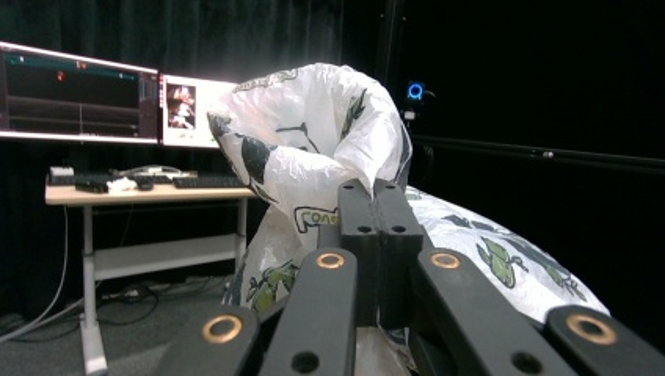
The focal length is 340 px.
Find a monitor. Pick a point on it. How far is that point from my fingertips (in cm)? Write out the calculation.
Where the fingertips would meet: pixel (362, 211), depth ≈ 11.4 cm
Monitor: pixel (74, 97), depth ≈ 138.5 cm
Forward = object depth - fingertip depth = 138.5 - 11.4 = 127.1 cm
Right of the fingertips ≈ -107.2 cm
Down from the fingertips ≈ -38.2 cm
Distance = √(forward² + right² + down²) = √(127.1² + (-107.2)² + (-38.2)²) = 170.6 cm
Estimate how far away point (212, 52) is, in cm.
191.3
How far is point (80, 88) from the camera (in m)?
1.392
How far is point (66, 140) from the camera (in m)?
1.392
